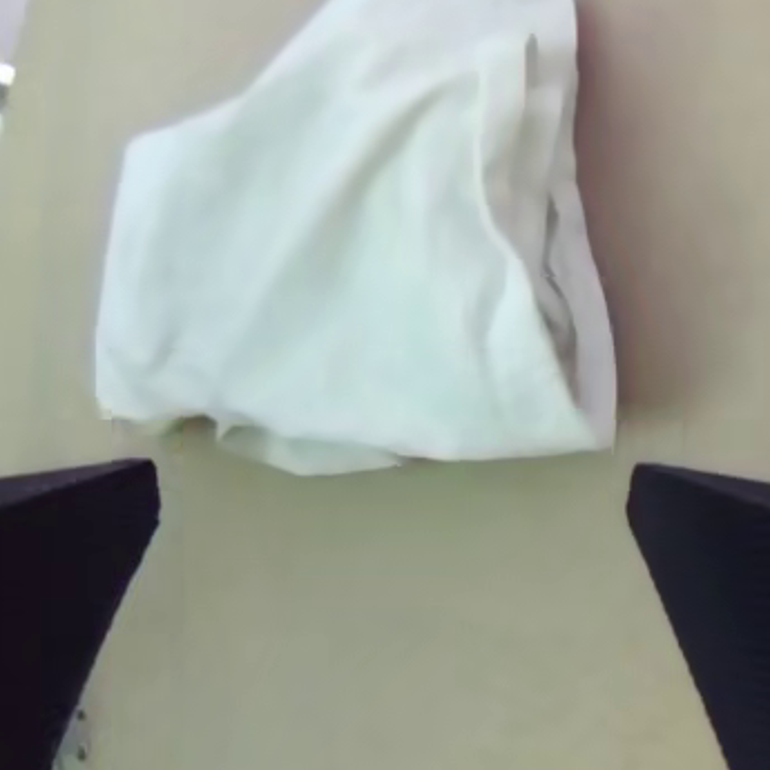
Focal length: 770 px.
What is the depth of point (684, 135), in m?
0.279
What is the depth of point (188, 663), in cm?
42.4
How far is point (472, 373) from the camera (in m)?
0.258
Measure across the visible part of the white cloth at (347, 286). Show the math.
True span ≈ 20.7 cm
Edge pixels: (323, 7), (363, 470)
Span in the image = √((363 − 323)² + (470 − 7)²) = 465 px
